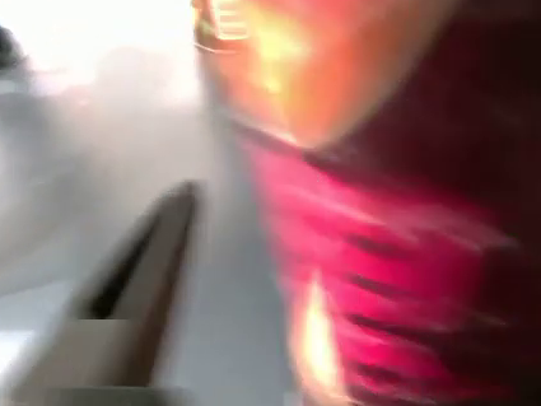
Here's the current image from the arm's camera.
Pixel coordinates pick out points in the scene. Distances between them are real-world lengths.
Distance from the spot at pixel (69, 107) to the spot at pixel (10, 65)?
10.6 centimeters.
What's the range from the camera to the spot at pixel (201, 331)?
19.2 centimeters.
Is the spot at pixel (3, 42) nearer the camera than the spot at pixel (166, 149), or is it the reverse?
The spot at pixel (166, 149).
